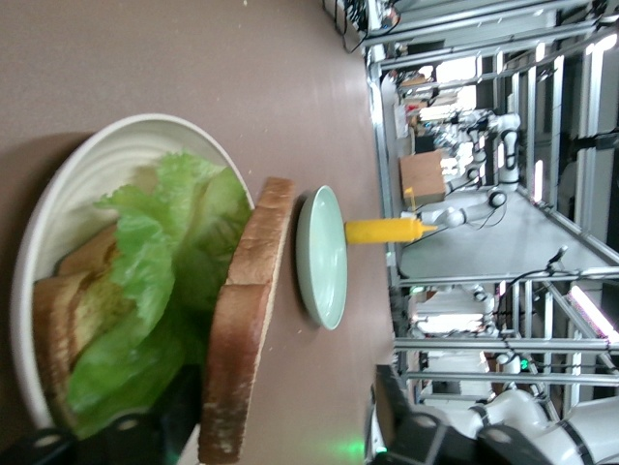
What move in the gripper's own frame would carry the fingertips to the lettuce seen at (165, 292)? Tell me briefly.
The lettuce seen at (165, 292) is 5 cm to the left, 4 cm up and 0 cm forward.

Please say if the top slice seen at (247, 330) is on the left or right of the tool. Tell me briefly.
Left, I think.

Relative move from jaws to the plate seen at (58, 223)? Tell me briefly.
Estimate: 10 cm to the left, 7 cm up and 0 cm back.

What is the up/down distance the TCP must travel in the tool frame to align with the top slice seen at (247, 330)? Tell me briefly.
Move 3 cm up.

